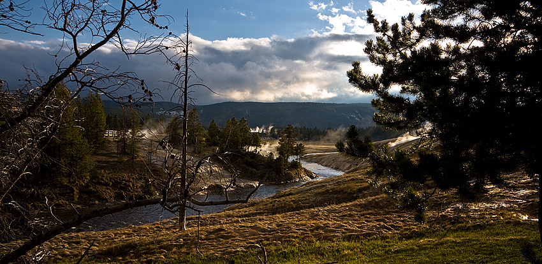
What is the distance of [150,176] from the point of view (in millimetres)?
4883

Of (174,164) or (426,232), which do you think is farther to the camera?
(426,232)

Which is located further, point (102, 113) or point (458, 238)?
point (102, 113)

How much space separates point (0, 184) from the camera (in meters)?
4.53

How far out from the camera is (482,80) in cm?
601

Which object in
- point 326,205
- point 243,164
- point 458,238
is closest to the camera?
point 458,238

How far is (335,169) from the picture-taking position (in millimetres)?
70750

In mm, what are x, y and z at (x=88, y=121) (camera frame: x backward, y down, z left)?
(-37812, -1395, 24145)

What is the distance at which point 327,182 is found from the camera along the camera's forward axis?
1384 inches

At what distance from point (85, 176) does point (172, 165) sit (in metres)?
38.9

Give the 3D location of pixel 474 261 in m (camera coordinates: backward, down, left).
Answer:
(-8.67, 3.93, -6.18)

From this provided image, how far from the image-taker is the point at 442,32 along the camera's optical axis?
24.4ft

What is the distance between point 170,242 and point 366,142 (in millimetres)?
10856

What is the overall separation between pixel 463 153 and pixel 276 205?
64.5 feet

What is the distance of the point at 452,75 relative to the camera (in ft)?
22.1

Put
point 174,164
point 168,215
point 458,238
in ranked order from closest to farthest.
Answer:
point 174,164 → point 458,238 → point 168,215

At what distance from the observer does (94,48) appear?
366 cm

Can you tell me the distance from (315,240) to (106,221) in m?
20.3

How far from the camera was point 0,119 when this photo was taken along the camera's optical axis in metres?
3.63

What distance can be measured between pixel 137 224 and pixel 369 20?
76.5 feet

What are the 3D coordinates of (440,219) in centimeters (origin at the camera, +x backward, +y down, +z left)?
(-1366, 420, -811)

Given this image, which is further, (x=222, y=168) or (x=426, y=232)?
(x=426, y=232)

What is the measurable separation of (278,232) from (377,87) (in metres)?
8.98
